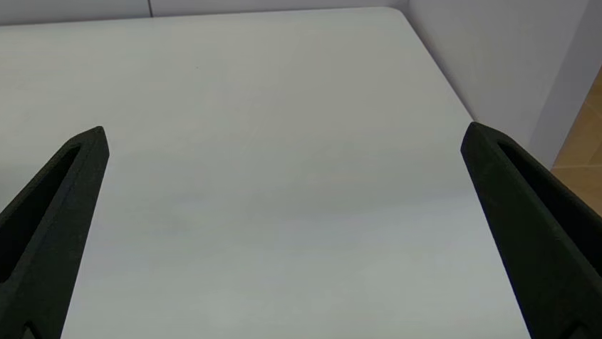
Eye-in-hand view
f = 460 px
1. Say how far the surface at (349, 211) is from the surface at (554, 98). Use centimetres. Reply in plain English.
The straight-line distance between the surface at (349, 211) and the surface at (554, 98) is 17.8 centimetres.
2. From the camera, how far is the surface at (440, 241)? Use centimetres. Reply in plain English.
The z-distance from the camera to the surface at (440, 241) is 36.0 centimetres.
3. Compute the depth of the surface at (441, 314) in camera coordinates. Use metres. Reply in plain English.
In camera coordinates, the surface at (441, 314) has a depth of 0.313 metres.
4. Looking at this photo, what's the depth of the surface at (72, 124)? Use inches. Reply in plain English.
Seen from the camera, the surface at (72, 124) lies at a depth of 18.2 inches.
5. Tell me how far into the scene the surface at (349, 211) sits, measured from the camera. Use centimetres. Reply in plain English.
The distance from the camera to the surface at (349, 211) is 38.0 centimetres.
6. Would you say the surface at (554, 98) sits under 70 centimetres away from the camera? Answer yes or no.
yes
